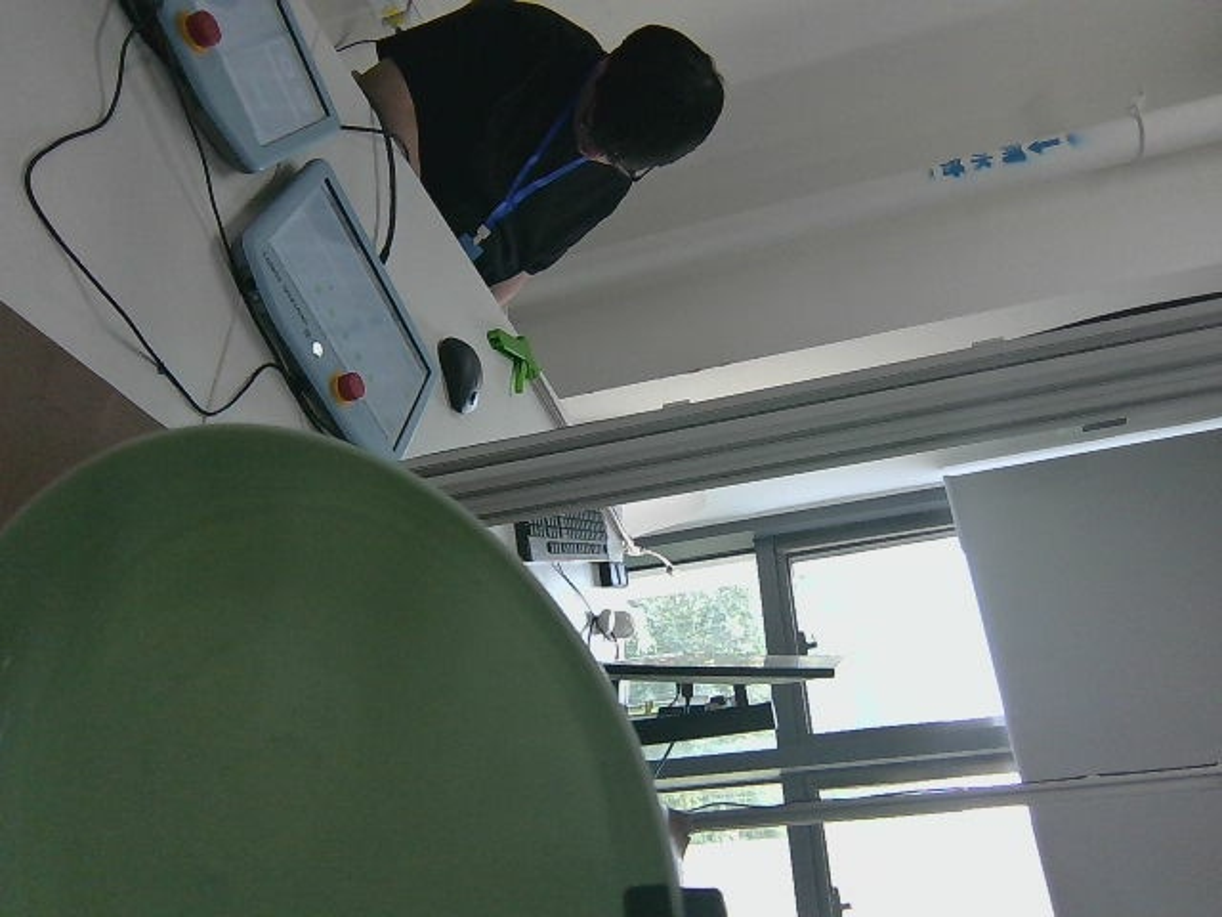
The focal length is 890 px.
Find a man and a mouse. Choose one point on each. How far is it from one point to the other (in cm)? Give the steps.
Man: at (527, 128), depth ≈ 147.0 cm
Mouse: at (461, 362), depth ≈ 122.1 cm
Offset in the image plane ≈ 42.0 cm
Depth offset = 147.0 − 122.1 = 24.9 cm
Total distance = √(offset in the image plane² + depth offset²) = √(42.0² + 24.9²) = 48.8 cm
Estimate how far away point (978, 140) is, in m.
2.512
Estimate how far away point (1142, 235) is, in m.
2.245
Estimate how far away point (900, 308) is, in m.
2.378
